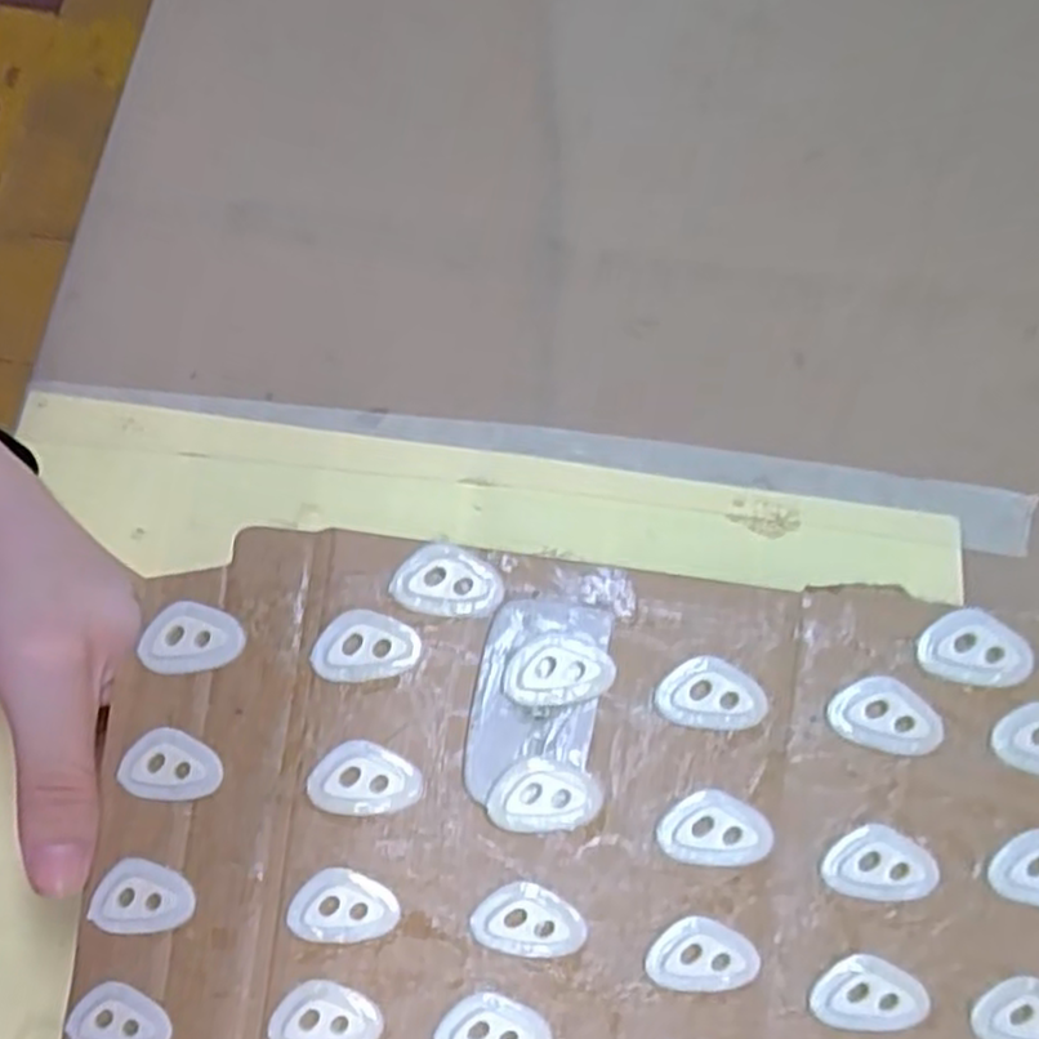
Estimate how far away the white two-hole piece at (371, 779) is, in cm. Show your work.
Opposite edges: (307, 779), (422, 779)
Physical size ≈ 2.8 cm
Size in the image = 422 − 307 = 115 px
Focal length ≈ 930 px
Depth = focal length × physical size ÷ size in the image = 930 × 2.8 ÷ 115 = 22.6 cm
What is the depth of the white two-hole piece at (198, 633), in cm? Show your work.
Opposite edges: (139, 642), (245, 642)
Physical size ≈ 2.6 cm
Size in the image = 245 − 139 = 106 px
Depth = focal length × physical size ÷ size in the image = 930 × 2.6 ÷ 106 = 22.8 cm
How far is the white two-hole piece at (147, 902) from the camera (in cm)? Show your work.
Opposite edges: (90, 898), (195, 898)
Physical size ≈ 2.6 cm
Size in the image = 195 − 90 = 105 px
Depth = focal length × physical size ÷ size in the image = 930 × 2.6 ÷ 105 = 23.0 cm
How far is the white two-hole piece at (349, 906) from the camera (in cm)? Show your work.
Opposite edges: (287, 908), (400, 908)
Physical size ≈ 2.7 cm
Size in the image = 400 − 287 = 113 px
Depth = focal length × physical size ÷ size in the image = 930 × 2.7 ÷ 113 = 22.2 cm
